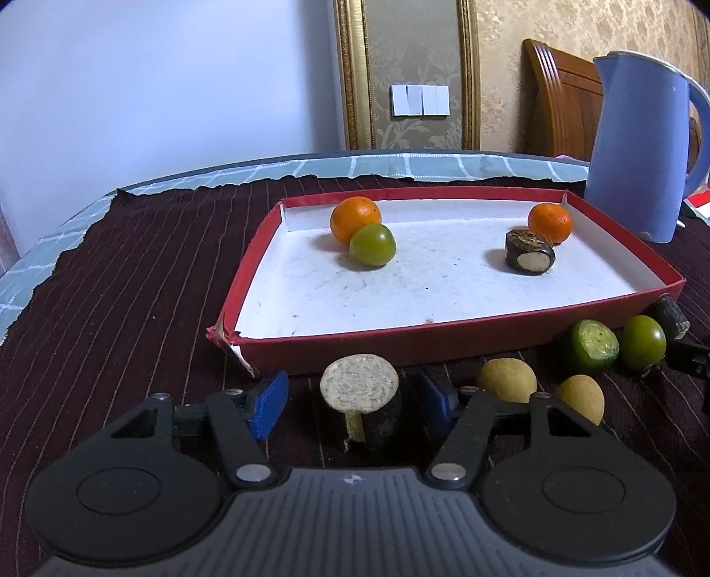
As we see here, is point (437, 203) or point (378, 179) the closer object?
point (437, 203)

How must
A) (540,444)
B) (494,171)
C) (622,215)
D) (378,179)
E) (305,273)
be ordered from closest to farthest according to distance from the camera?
(540,444)
(305,273)
(622,215)
(378,179)
(494,171)

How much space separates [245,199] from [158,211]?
149 millimetres

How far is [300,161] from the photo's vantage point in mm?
567

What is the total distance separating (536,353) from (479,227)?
16.4cm

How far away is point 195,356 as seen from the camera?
0.190m

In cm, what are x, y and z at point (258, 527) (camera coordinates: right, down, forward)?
(-1.6, 3.9, 4.4)

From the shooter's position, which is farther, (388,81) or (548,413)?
(388,81)

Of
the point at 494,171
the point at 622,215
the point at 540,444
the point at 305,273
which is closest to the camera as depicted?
the point at 540,444

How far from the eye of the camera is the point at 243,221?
1.169 feet

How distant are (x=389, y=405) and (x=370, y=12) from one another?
0.925 meters

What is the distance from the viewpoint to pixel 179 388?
0.170 metres

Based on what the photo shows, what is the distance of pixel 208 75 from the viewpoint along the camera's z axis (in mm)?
708

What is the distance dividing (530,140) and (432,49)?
1.554ft

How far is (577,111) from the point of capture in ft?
2.689

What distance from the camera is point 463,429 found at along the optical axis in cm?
7.7

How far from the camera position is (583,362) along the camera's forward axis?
14.1 centimetres

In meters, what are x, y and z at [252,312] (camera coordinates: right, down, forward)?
(-0.060, 0.011, 0.195)

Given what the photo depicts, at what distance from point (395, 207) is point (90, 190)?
1018 mm

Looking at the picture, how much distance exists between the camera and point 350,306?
8.58 inches

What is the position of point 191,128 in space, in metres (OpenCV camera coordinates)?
(-0.452, -0.473, 0.779)

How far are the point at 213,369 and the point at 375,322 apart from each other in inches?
4.03

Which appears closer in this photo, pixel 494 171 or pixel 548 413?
pixel 548 413
